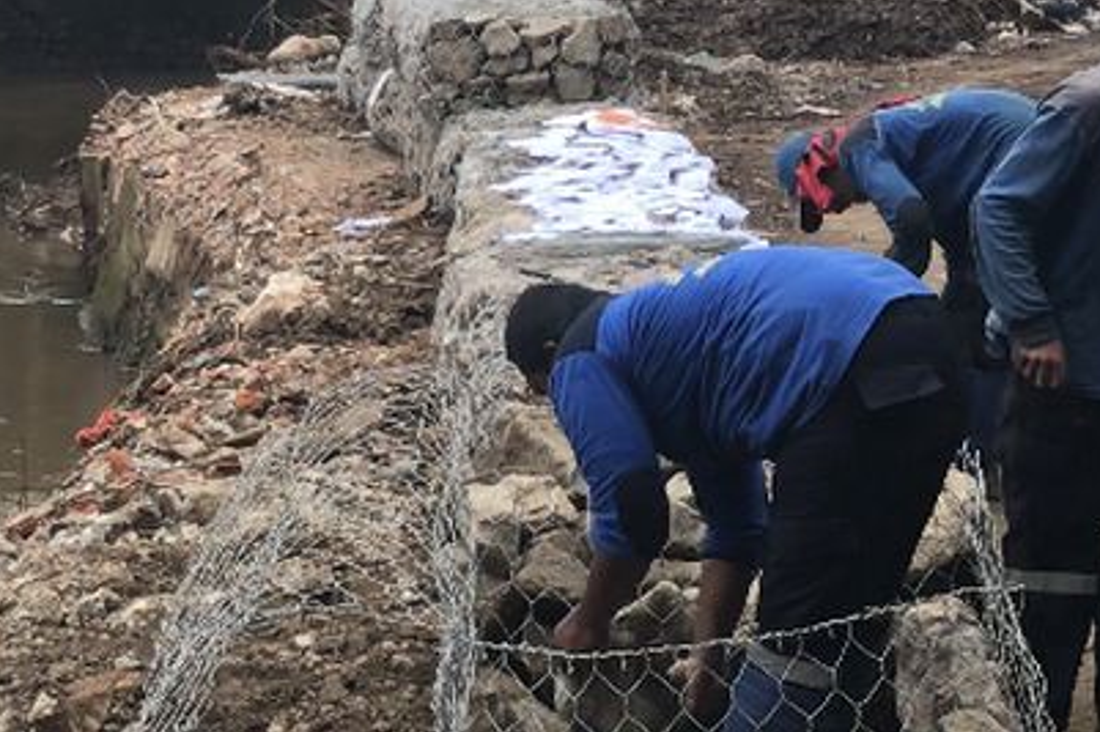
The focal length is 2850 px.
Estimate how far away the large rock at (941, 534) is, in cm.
561.3
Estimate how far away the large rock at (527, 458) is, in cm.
660.5
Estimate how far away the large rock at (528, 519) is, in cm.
596.1
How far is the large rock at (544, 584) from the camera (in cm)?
559.4
